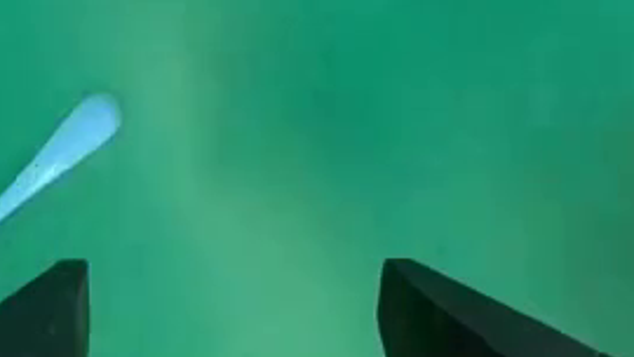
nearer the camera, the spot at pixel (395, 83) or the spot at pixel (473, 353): The spot at pixel (473, 353).
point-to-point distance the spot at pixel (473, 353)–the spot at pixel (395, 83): 24 cm.
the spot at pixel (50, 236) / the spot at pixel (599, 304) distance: 23 cm.
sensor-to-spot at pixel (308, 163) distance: 33 cm.
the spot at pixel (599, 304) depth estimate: 34 cm.
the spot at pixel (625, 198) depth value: 33 cm.
